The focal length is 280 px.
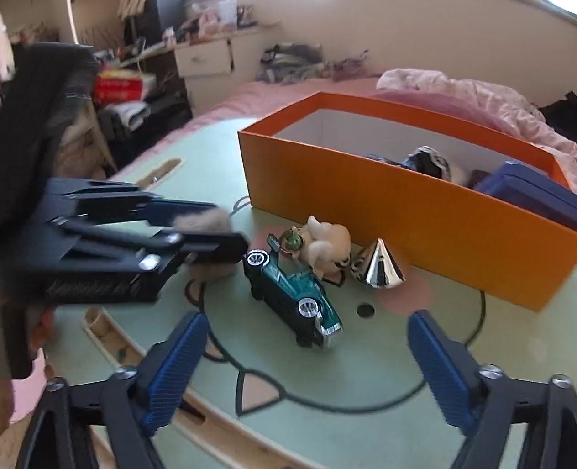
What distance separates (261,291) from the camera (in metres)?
0.153

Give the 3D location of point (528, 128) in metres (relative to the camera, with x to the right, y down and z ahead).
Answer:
(0.574, -0.263, 0.456)

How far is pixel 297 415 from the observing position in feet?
0.367

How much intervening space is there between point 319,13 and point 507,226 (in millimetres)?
1448

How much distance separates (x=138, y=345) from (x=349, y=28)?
4.758 feet

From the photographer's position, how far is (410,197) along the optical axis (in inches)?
5.58

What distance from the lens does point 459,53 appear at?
0.874 metres

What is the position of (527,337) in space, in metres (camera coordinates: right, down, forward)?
(0.146, 0.064, 0.117)

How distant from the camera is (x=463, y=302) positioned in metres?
0.145

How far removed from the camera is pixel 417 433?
9.6 cm

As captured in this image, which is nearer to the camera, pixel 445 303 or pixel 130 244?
pixel 130 244

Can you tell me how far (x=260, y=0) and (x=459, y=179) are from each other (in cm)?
157.0

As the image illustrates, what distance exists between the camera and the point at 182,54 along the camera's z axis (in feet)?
3.680

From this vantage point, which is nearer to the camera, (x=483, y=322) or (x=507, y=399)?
(x=507, y=399)

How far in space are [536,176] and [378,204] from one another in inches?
3.98

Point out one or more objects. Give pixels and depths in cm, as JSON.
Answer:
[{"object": "cluttered desk", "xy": [206, 44], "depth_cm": 103.7}, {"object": "crumpled quilt", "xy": [490, 95], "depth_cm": 50.5}, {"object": "small plush dog keychain", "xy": [325, 242], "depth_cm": 14.5}, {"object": "blue case", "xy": [530, 194], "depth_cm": 10.9}, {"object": "teal toy car", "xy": [294, 292], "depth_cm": 13.3}, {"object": "silver cone", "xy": [377, 266], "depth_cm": 14.5}]

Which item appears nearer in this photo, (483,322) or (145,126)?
(483,322)

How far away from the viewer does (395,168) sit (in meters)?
0.136
